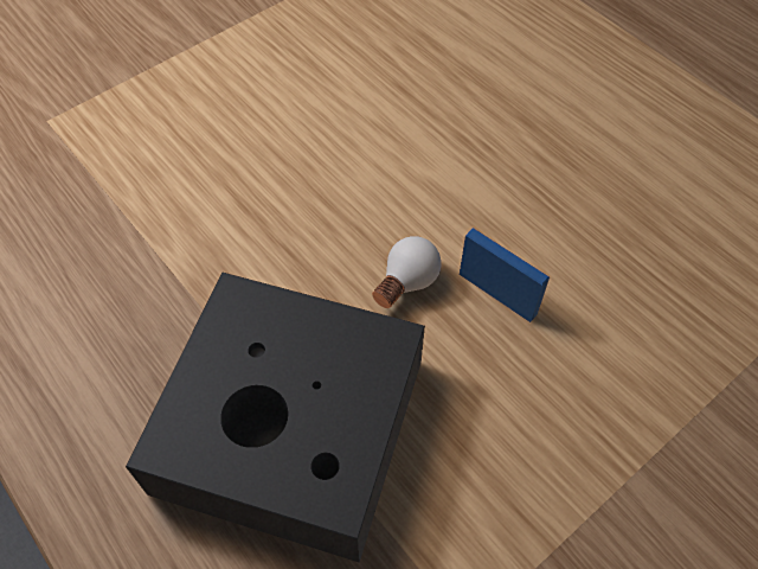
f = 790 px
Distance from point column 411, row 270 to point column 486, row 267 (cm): 4
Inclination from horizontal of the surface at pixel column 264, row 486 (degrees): 0
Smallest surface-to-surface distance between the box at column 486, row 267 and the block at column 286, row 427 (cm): 6
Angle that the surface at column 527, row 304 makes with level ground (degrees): 90
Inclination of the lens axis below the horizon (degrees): 57
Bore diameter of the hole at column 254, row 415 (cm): 3
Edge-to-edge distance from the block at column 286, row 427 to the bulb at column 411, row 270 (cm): 2
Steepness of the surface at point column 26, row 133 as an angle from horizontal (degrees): 0
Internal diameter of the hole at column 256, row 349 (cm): 1
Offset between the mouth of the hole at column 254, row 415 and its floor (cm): 3
